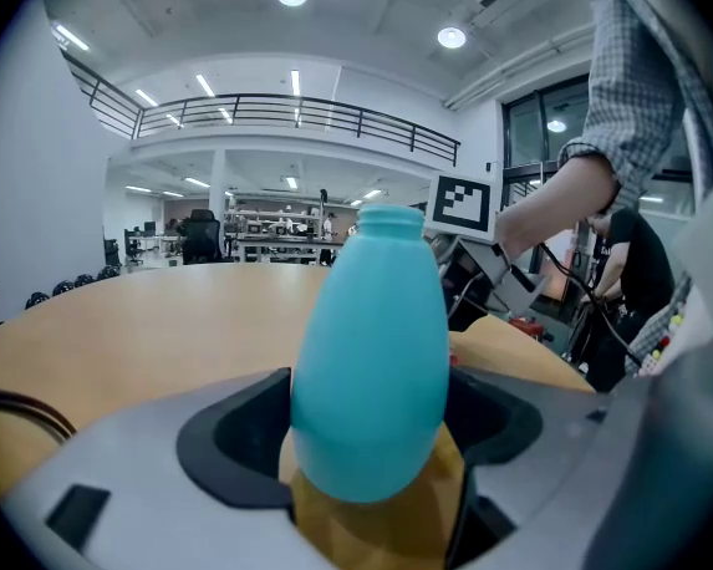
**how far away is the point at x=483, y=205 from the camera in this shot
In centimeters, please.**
14.4

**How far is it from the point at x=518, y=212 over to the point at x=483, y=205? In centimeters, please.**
5.3

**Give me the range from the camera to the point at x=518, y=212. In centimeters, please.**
15.0

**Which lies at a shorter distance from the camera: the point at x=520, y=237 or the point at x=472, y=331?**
point at x=520, y=237

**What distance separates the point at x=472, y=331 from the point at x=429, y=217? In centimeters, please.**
23.7

